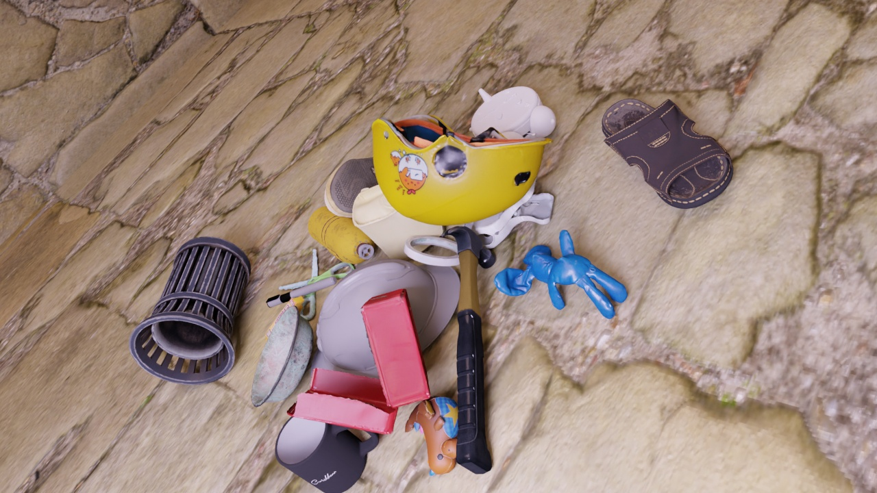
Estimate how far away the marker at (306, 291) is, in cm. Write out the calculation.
Edge pixels: (266, 304), (337, 279)
Real size parallel to the image plane ≈ 12.8 cm
Apparent size = √((337 − 266)² + (304 − 279)²) = 75 px
Focal length ≈ 630 px
Distance = focal length × real size ÷ apparent size = 630 × 12.8 ÷ 75 = 107.5 cm
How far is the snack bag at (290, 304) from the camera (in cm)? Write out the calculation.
Edge pixels: (265, 334), (304, 299)
Real size parallel to the image plane ≈ 8.8 cm
Apparent size = √((304 − 265)² + (334 − 299)²) = 52 px
Distance = focal length × real size ÷ apparent size = 630 × 8.8 ÷ 52 = 106.6 cm
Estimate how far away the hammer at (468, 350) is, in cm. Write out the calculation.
Edge pixels: (471, 230), (480, 473)
Real size parallel to the image plane ≈ 30.4 cm
Apparent size = √((480 − 471)² + (473 − 230)²) = 243 px
Distance = focal length × real size ÷ apparent size = 630 × 30.4 ÷ 243 = 78.8 cm
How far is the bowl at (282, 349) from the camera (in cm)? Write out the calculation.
Edge pixels: (293, 305), (258, 406)
Real size parallel to the image plane ≈ 16.2 cm
Apparent size = √((293 − 258)² + (406 − 305)²) = 107 px
Distance = focal length × real size ÷ apparent size = 630 × 16.2 ÷ 107 = 95.4 cm
